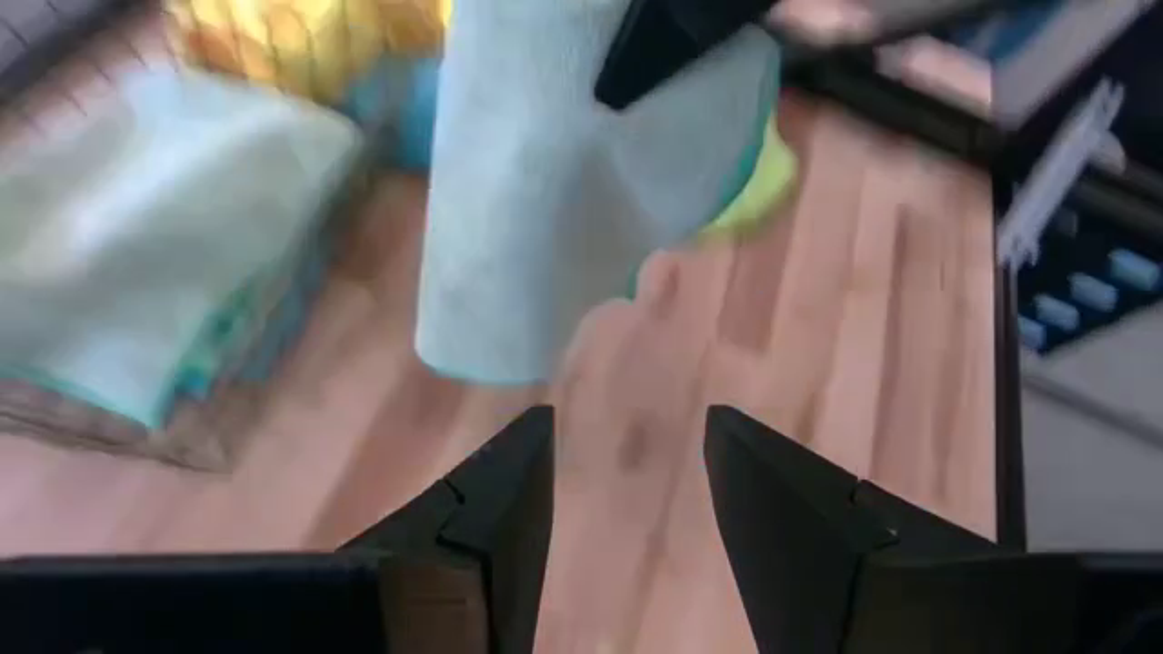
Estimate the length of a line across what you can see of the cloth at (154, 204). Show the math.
Physical span ~ 20.0 cm
Edge pixels: (20, 378), (245, 88)
Span in pixels = sqrt((245 - 20)**2 + (378 - 88)**2) = 367 px
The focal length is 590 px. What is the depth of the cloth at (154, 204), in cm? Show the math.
Depth = focal length * physical span / span in pixels = 590 * 20.0 / 367 = 32.2 cm
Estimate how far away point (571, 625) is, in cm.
32.0
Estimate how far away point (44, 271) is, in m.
0.295
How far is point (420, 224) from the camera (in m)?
0.420
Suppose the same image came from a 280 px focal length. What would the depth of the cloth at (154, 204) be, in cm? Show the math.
Depth = focal length * physical span / span in pixels = 280 * 20.0 / 367 = 15.3 cm
